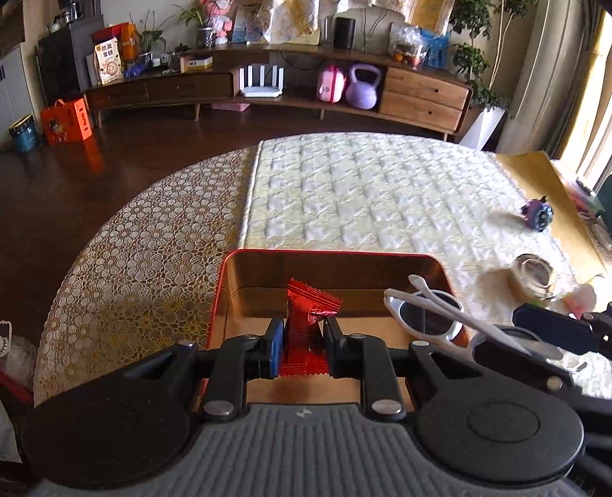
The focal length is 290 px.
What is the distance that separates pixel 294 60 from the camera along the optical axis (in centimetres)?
156.4

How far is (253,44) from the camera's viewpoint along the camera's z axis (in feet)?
4.53

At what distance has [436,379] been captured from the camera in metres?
0.07

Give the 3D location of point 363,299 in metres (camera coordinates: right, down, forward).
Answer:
(0.054, 0.048, 0.262)

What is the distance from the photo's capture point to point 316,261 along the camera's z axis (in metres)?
0.23

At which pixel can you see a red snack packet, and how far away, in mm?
[310,306], 154 mm

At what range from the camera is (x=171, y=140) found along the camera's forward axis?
1431mm

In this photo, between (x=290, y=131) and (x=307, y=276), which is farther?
(x=290, y=131)

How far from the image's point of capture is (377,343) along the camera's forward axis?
0.306 feet

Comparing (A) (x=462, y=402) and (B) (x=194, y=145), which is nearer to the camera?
(A) (x=462, y=402)

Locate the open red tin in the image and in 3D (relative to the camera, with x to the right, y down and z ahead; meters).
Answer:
(329, 253), at (0.018, 0.004, 0.227)

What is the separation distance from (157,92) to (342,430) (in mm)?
1921

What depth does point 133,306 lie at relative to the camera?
0.25 m

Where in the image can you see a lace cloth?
[133, 268]

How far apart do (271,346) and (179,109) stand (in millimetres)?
2097

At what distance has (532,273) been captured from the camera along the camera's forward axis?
0.898 feet

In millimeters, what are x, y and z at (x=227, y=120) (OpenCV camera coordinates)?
(-484, -792, 1611)

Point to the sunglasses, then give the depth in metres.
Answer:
(425, 317), 0.169 metres

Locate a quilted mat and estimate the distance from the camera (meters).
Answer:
(363, 191), 0.390 meters

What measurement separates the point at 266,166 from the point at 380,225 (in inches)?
7.40

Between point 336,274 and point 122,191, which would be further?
point 122,191

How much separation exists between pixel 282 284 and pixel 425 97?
61.66 inches
